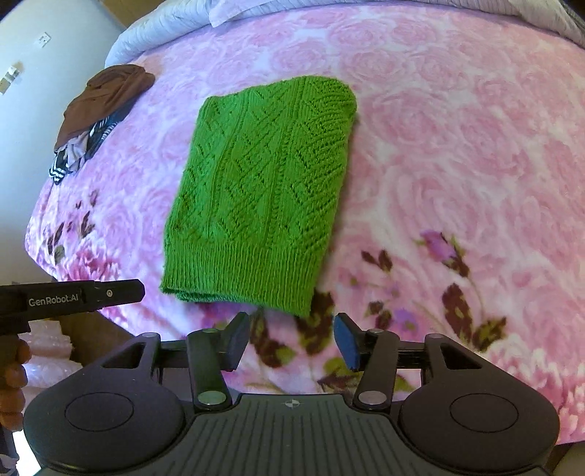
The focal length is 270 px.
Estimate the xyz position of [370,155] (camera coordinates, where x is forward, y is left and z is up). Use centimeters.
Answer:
(30.2, -10.0, 11.3)

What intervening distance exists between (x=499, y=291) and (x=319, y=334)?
7.33 inches

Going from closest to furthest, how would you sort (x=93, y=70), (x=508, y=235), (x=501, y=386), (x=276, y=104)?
(x=501, y=386) → (x=508, y=235) → (x=276, y=104) → (x=93, y=70)

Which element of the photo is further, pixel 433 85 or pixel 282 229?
pixel 433 85

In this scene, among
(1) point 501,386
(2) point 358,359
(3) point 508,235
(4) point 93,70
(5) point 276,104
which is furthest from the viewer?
(4) point 93,70

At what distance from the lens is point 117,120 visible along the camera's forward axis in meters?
0.57

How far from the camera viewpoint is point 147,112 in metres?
0.54

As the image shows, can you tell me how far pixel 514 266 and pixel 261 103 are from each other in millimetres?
346

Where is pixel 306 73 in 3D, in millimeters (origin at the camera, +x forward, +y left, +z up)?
(406, -36, 309)

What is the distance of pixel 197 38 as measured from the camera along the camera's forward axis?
25.19 inches

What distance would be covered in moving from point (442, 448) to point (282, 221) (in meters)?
0.23

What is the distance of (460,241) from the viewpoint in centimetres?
23.4

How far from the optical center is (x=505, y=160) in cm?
24.3

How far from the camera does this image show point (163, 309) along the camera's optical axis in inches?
12.81

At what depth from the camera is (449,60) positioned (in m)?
0.32

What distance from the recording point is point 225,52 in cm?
53.2

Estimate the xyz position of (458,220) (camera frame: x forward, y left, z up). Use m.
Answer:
(0.242, -0.179, 0.031)

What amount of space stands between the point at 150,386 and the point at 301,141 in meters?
0.26

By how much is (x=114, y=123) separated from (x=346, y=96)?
619mm

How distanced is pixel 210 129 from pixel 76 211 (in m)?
0.41

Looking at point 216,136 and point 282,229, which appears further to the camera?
point 216,136

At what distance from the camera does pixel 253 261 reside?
24.9 centimetres

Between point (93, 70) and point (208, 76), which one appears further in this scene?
point (93, 70)
